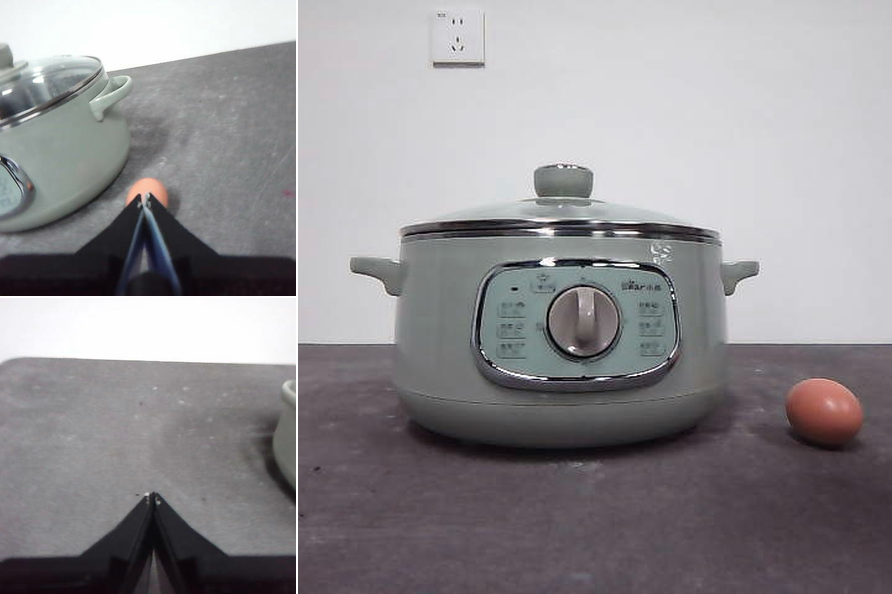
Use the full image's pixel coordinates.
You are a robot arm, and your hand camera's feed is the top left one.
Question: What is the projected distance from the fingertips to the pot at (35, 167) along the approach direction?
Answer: 14 centimeters

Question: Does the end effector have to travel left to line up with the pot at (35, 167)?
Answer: Yes

